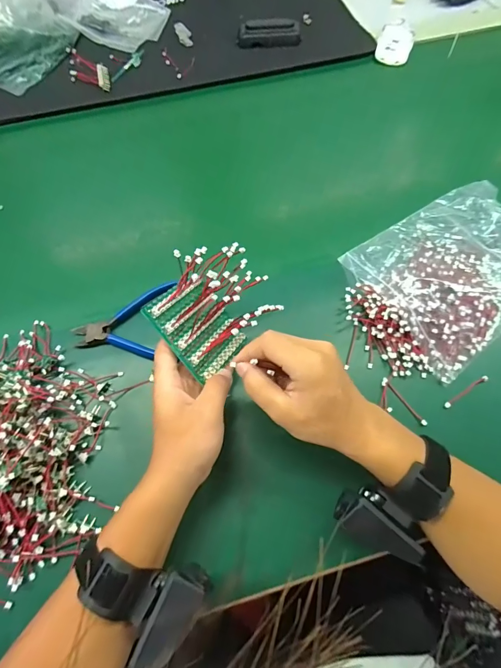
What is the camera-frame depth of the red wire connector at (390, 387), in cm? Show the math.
Opposite edges: (382, 378), (426, 426)
True span across the view ≈ 6.4 cm
Apparent span = √((426 − 382)² + (426 − 378)²) = 65 px
Focal length ≈ 360 px
Distance = focal length × true span / apparent span = 360 × 6.4 / 65 = 35.4 cm
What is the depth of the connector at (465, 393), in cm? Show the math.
Opposite edges: (443, 407), (487, 376)
True span across the view ≈ 5.4 cm
Apparent span = √((487 − 443)² + (407 − 376)²) = 54 px
Distance = focal length × true span / apparent span = 360 × 5.4 / 54 = 36.0 cm
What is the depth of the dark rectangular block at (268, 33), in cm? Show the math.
Opposite edges: (237, 34), (300, 31)
True span across the view ≈ 10.9 cm
Apparent span = √((300 − 237)² + (34 − 31)²) = 63 px
Distance = focal length × true span / apparent span = 360 × 10.9 / 63 = 62.3 cm
